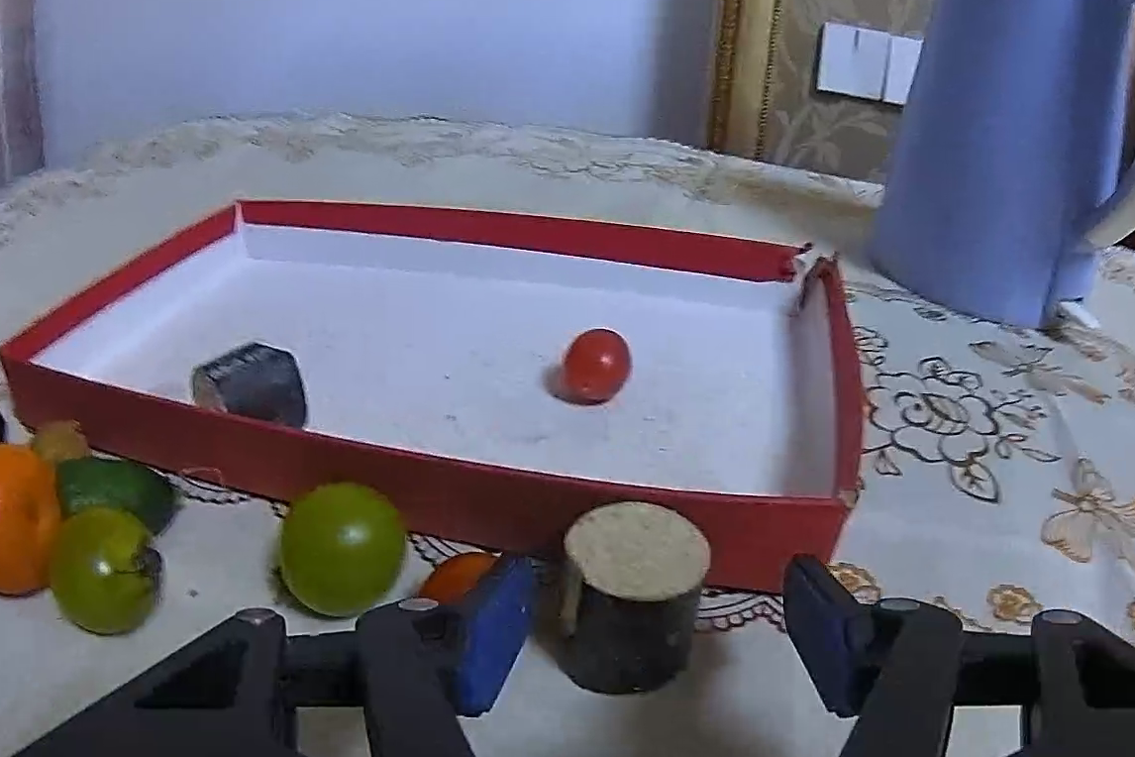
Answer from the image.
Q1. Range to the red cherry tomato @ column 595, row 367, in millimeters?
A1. The depth is 272 mm.

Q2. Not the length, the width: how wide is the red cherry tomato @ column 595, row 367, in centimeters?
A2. Just about 2.5 cm.

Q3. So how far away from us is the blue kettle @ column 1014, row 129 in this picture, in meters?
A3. Roughly 0.356 m from the viewpoint.

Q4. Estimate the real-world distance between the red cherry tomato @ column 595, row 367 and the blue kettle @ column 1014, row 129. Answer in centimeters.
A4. ~27.0 cm

